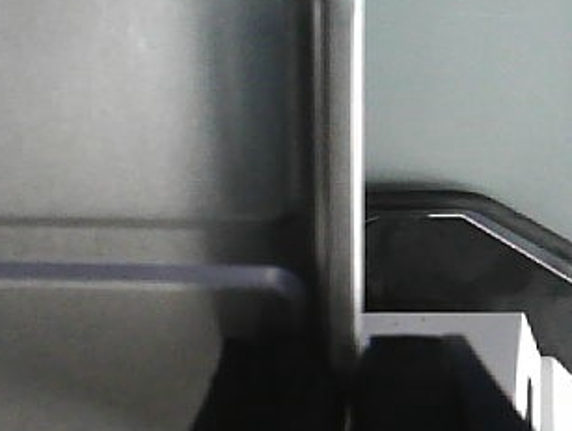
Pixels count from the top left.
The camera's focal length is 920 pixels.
What depth would a depth sensor at the camera report for point <492, 172> (centimetres)?
103.9 centimetres.

What's farther from the viewpoint: point <457, 280> or point <302, 105>?
Point <457, 280>.

Along the viewing direction, how far away is point <395, 252> (centimetres)?
97.8 centimetres.

please estimate depth for point <401, 109>
[centimetres]
104.1 centimetres.

